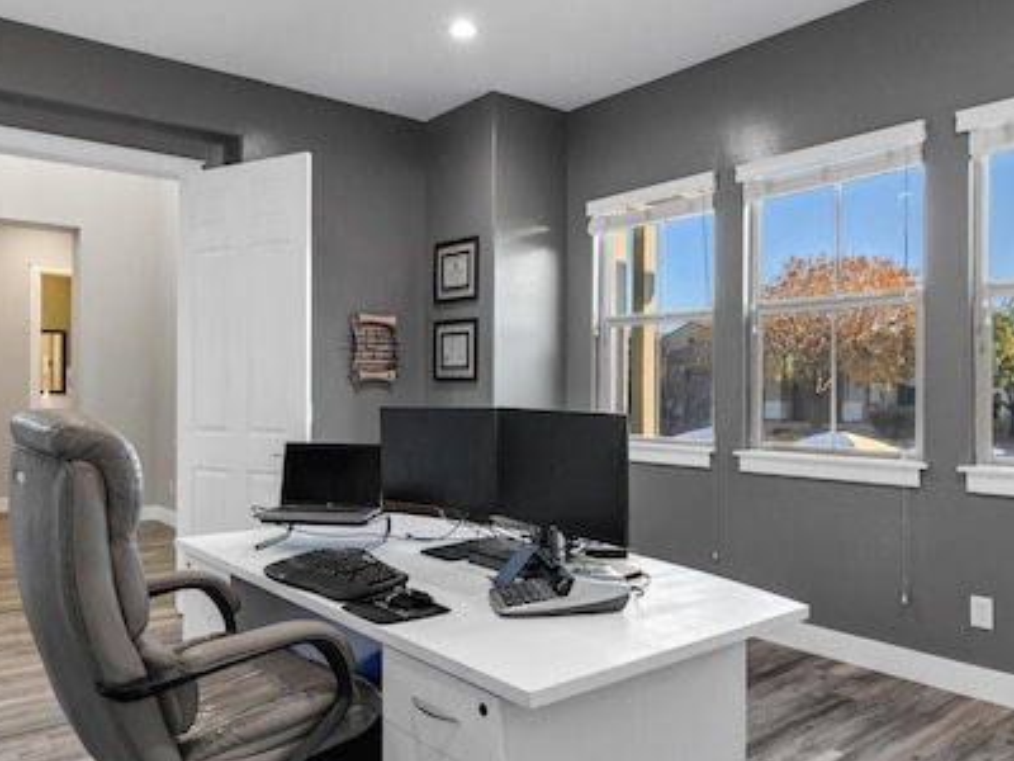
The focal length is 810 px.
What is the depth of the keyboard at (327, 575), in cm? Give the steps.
Opposite edges: (265, 574), (407, 574)
Actual size ≈ 36.7 cm
Size in pixels = 407 - 265 = 142 px
Distance from the camera = focal length × actual size / size in pixels = 810 × 36.7 / 142 = 209.3 cm
